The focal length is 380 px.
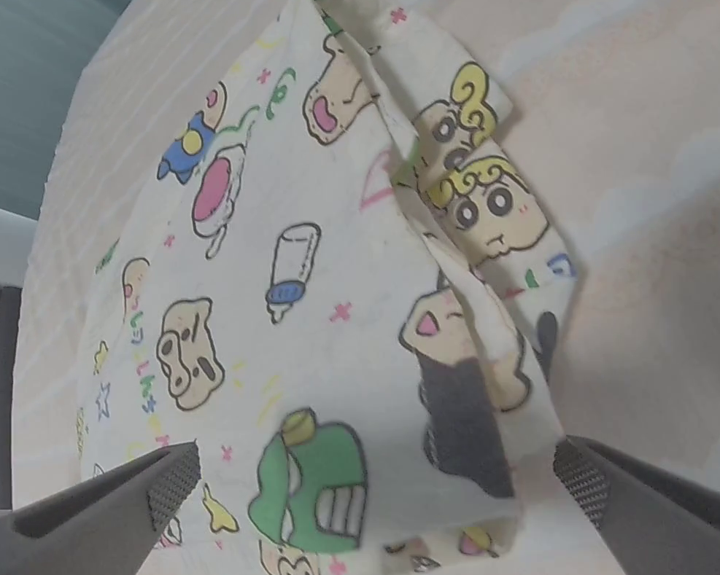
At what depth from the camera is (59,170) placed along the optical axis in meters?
0.724

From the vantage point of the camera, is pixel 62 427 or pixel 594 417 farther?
pixel 62 427

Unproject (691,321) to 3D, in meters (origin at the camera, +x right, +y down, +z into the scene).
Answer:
(0.091, 0.011, 0.083)

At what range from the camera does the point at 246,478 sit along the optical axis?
0.417 ft

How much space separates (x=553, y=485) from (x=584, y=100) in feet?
0.414

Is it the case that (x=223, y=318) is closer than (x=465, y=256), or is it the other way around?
(x=465, y=256)

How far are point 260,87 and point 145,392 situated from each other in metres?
0.157

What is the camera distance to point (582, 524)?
8.8 cm

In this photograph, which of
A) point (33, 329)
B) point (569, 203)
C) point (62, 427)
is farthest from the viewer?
point (33, 329)

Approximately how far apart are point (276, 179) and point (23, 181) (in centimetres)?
235.0

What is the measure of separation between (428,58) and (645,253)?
0.109 m

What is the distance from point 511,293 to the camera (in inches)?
4.09

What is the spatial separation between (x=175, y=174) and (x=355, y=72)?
0.407ft

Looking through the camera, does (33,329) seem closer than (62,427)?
No

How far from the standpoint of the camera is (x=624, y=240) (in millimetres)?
98

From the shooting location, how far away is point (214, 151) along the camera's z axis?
17.3 centimetres

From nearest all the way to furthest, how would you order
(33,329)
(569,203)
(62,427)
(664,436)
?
(664,436)
(569,203)
(62,427)
(33,329)

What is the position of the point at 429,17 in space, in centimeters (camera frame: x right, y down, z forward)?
(3.4, -13.2, 15.7)

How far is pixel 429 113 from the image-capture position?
129 millimetres

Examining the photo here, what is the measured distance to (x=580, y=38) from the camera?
11.5 cm

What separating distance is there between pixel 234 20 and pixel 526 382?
38.2 cm

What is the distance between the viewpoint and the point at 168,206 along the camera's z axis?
195 mm

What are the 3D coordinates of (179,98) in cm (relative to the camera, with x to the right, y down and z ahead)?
(-17.9, -18.4, 32.4)
